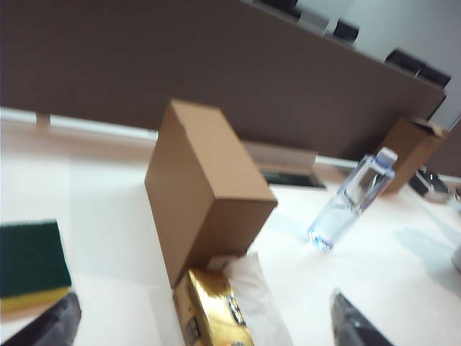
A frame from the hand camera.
If the two objects switched spots, which would shift right in the camera's view, the tissue pack seen at (212, 309) or the sponge seen at (29, 263)?
A. the sponge B. the tissue pack
Answer:
A
Suppose something hits the sponge seen at (29, 263) on the side next to the tissue pack seen at (212, 309). Does the sponge seen at (29, 263) move left or right in the image?
A. left B. right
Answer:
A
